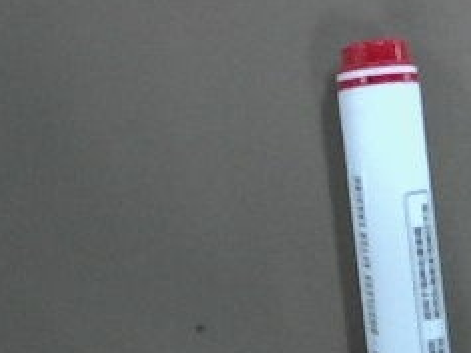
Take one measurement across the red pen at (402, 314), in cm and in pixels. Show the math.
Physical size ≈ 1.5 cm
Edge pixels: (364, 319), (445, 310)
Size in the image = √((445 - 364)² + (319 - 310)²) = 81 px
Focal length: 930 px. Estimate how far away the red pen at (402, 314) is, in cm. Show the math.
Depth = focal length × physical size / size in the image = 930 × 1.5 / 81 = 17.2 cm
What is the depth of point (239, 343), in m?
0.181
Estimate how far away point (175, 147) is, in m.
0.183
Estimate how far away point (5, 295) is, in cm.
18.0
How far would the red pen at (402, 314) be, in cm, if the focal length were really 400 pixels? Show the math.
Depth = focal length × physical size / size in the image = 400 × 1.5 / 81 = 7.4 cm
